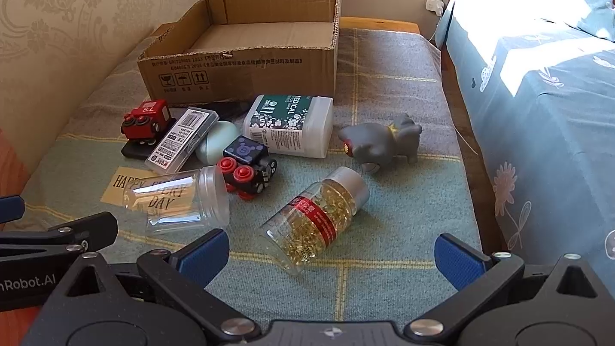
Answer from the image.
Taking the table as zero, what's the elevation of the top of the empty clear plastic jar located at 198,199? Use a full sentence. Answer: The top of the empty clear plastic jar located at 198,199 is 1.9 inches above the table.
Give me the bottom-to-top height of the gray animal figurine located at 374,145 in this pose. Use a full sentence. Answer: The gray animal figurine located at 374,145 rises 1.6 inches from the table.
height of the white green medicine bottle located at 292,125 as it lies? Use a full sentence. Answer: In this pose, the height of the white green medicine bottle located at 292,125 is 1.7 inches.
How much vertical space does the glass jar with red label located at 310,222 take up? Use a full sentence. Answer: The glass jar with red label located at 310,222 stands 1.8 inches high.
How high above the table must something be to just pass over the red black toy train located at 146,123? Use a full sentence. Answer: The top of the red black toy train located at 146,123 is 1.6 inches above the table.
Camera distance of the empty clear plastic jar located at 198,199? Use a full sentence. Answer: The empty clear plastic jar located at 198,199 sits 9.5 inches from the camera.
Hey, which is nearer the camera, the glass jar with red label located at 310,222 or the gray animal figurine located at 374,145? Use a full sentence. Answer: Between the glass jar with red label located at 310,222 and the gray animal figurine located at 374,145, the one that comes first in depth is the glass jar with red label.
